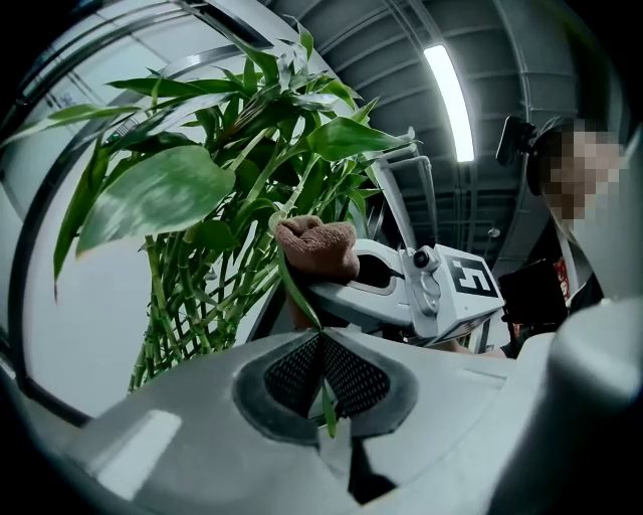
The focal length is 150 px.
**What's the camera's distance to the cloth at <315, 247>? Report lengths in centimetres. Answer in JSON.**
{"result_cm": 8.7}

**What's the camera's distance to the surface at <320, 233>? Report lengths in centimetres. Answer in JSON.**
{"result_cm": 9.0}

**What's the camera's distance to the surface at <447, 153>? Report lengths in centimetres. Answer in JSON.**
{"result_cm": 127.8}

**What's the camera's distance to the surface at <327, 300>? Report lengths in centimetres. Answer in JSON.**
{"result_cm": 11.8}

